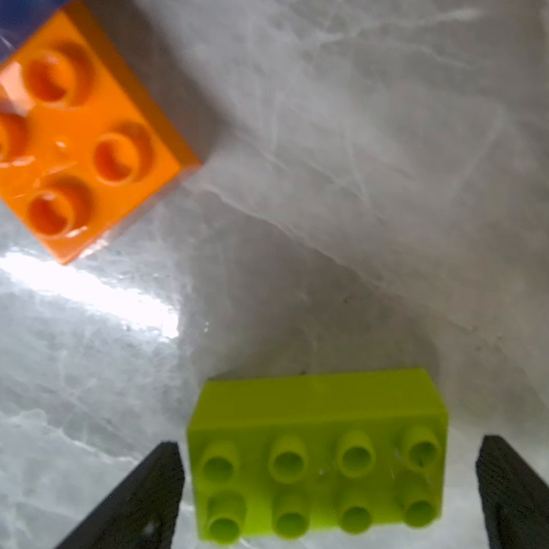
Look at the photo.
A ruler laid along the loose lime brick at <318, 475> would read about 2.5 inches.
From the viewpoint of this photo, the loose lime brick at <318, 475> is 3.6 inches away.
